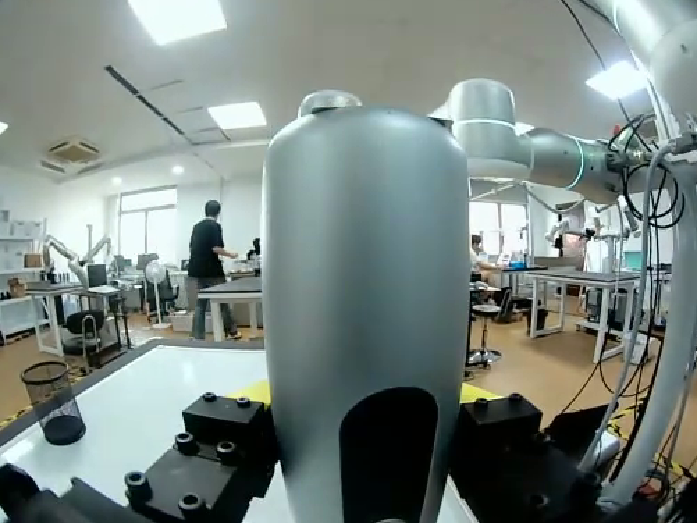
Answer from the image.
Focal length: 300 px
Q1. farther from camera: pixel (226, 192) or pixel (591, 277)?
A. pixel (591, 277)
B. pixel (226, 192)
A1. B

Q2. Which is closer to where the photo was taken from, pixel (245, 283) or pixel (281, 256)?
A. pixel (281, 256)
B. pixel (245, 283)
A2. A

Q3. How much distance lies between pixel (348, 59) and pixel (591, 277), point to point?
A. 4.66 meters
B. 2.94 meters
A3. B

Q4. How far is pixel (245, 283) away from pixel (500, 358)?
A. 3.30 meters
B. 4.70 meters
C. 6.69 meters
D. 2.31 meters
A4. D

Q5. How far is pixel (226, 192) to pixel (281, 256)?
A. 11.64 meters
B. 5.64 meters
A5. B

